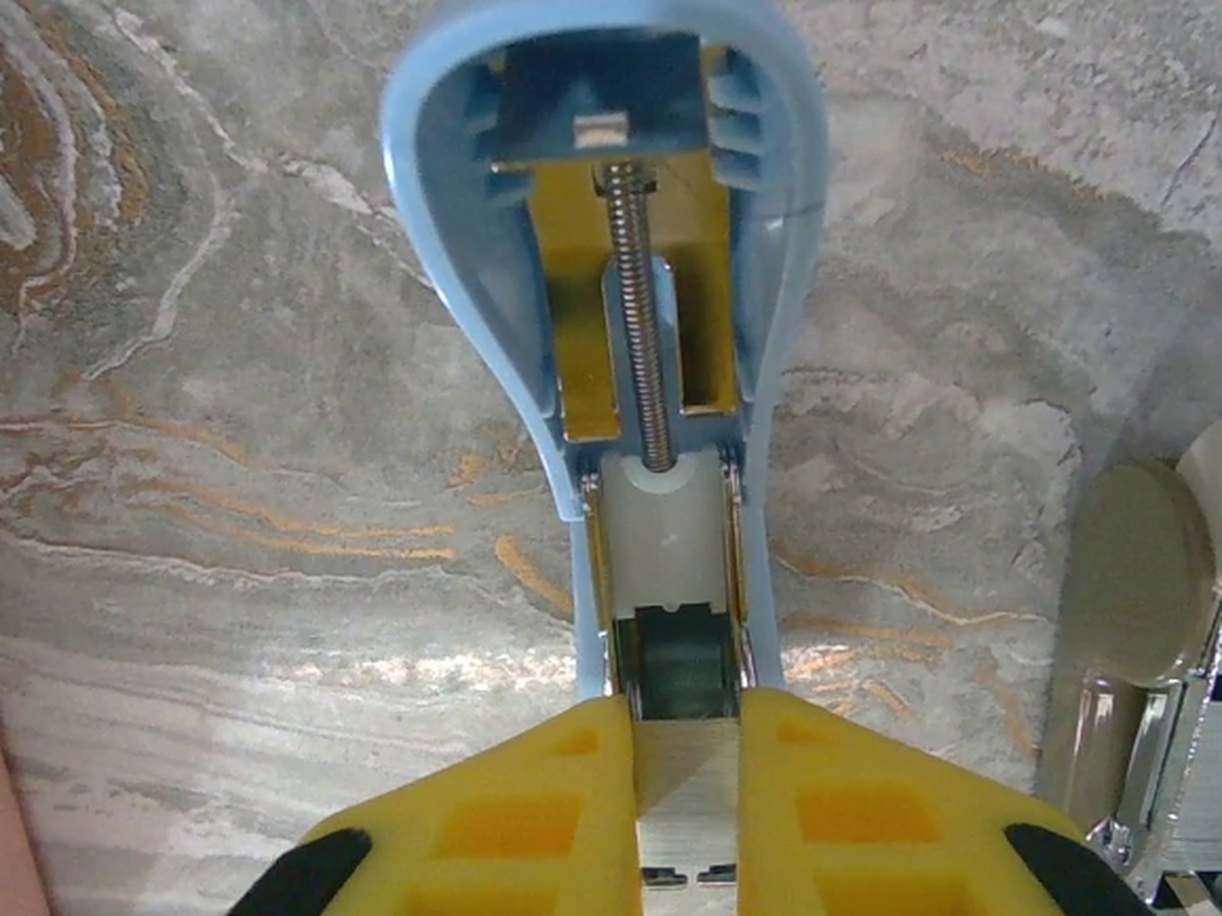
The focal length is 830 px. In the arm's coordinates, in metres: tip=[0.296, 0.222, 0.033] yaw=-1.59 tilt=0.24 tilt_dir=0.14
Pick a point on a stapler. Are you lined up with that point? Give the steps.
Stapler: pixel (1208, 583)
Going straight down, the gripper lands at: (687, 739)
Gap right in the picture ≈ 0.053 m
Gap up in the picture ≈ 0.020 m
Picture right, in the arm's axes = (cos(yaw), sin(yaw)) = (cos(-1.59), sin(-1.59)) = (-0.019, -1.000)
Picture up, in the arm's axes = (-sin(yaw), cos(yaw)) = (1.000, -0.019)
Move = gap right × picture right + gap up × picture up = 0.053 × (-0.019, -1.000) + 0.020 × (1.000, -0.019) = (0.019, -0.053) m
Target = tip + move = (0.296, 0.222) + (0.019, -0.053) = (0.315, 0.169) m
Length of the move = √(0.019² + (-0.053)²) = 0.056 m
Lined up (within 0.02 m)? 0.056 ≥ 0.02, so no
